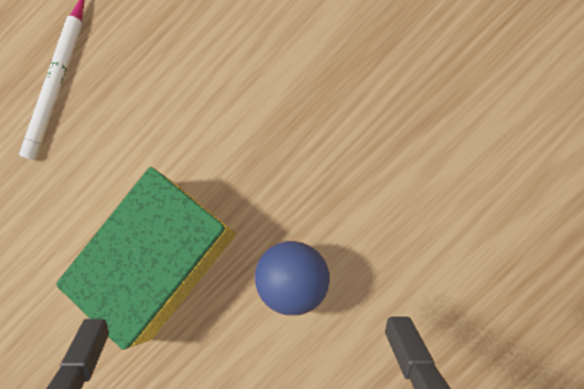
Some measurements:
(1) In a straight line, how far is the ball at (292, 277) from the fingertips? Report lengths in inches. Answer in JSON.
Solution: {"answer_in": 3.6}
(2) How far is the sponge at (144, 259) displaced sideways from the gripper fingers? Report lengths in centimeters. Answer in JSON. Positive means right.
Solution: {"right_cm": -5.8}
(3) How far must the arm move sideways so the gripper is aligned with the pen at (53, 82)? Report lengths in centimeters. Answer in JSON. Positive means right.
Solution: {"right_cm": -13.7}
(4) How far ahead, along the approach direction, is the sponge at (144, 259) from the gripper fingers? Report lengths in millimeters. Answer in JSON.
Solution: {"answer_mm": 101}
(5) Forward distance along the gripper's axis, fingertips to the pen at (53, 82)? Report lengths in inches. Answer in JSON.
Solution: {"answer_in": 8.3}
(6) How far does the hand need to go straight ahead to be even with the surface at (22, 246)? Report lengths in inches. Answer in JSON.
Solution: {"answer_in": 6.1}
